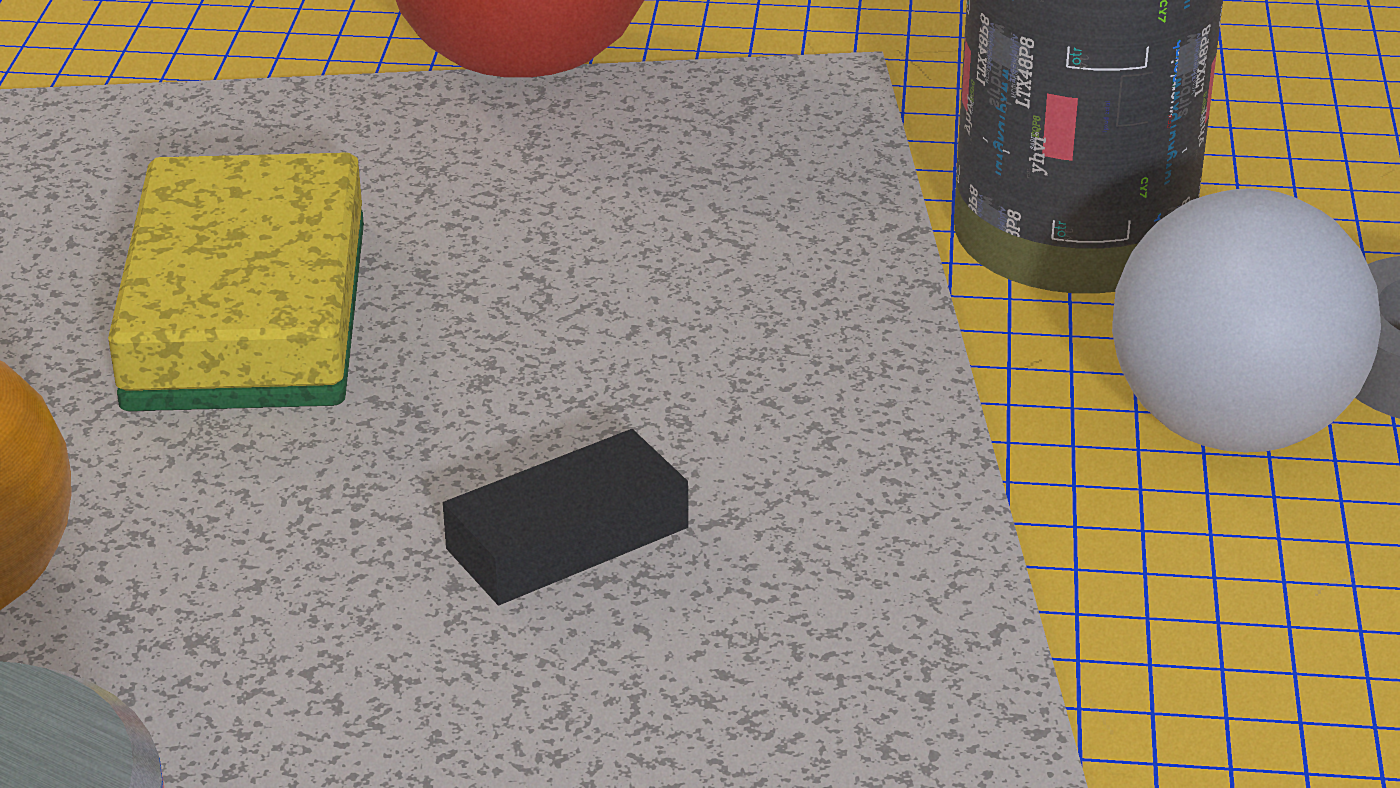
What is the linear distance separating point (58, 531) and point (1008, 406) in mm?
247

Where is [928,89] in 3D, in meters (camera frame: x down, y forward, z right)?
(-0.095, 0.858, 0.072)

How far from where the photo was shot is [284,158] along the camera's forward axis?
2.538ft

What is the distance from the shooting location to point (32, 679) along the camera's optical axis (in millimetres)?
451

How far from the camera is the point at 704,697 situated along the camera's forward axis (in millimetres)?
627

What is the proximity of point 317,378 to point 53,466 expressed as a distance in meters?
0.10

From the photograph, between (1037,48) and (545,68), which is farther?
(545,68)

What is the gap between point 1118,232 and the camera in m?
0.75

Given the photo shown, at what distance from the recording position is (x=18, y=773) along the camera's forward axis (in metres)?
0.43

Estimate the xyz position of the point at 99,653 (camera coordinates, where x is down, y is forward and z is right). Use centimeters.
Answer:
(6.1, 64.0, -14.0)

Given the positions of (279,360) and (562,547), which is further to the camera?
(279,360)

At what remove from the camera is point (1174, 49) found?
72.5 cm

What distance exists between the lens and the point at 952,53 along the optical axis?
34.50 inches

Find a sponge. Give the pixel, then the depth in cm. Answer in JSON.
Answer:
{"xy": [240, 283], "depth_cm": 72.2}

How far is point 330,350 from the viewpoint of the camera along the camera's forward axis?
0.71 meters

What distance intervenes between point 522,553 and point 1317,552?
0.20m

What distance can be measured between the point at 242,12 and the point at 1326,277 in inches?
15.55

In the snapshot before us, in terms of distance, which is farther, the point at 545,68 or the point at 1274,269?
the point at 545,68
